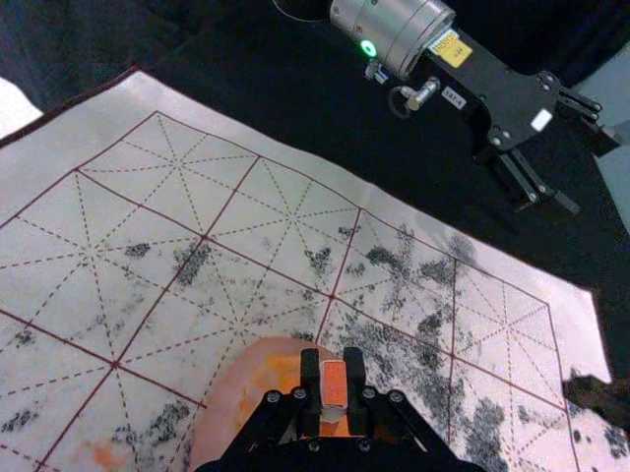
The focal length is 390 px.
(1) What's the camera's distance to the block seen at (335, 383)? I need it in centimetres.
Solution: about 14.9 centimetres
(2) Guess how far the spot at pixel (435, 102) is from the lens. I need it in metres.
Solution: about 0.533 metres
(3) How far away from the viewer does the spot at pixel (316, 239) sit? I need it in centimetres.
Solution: about 30.2 centimetres
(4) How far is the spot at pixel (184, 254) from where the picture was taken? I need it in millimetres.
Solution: about 257 millimetres
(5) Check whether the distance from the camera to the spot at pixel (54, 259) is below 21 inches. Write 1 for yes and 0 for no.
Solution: 1
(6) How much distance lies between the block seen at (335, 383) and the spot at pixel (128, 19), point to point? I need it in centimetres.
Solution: about 83.8 centimetres
